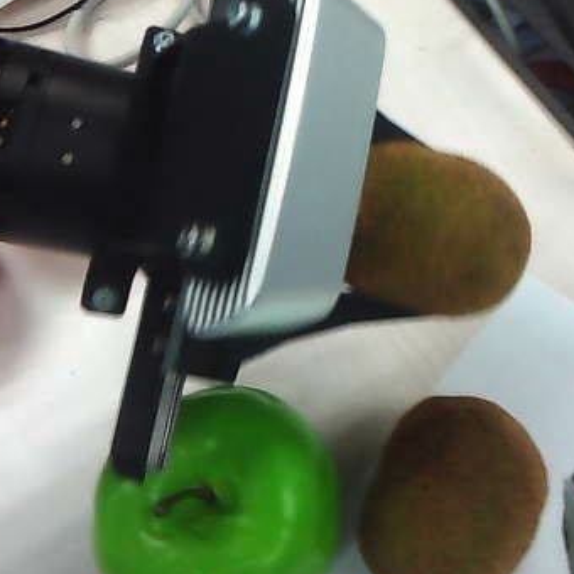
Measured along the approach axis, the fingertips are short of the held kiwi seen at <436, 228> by 118 millimetres.
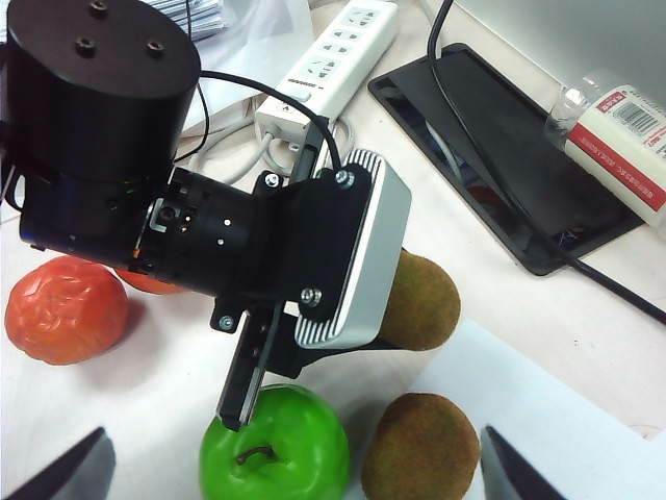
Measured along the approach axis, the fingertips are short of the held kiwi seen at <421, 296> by 134 millimetres.
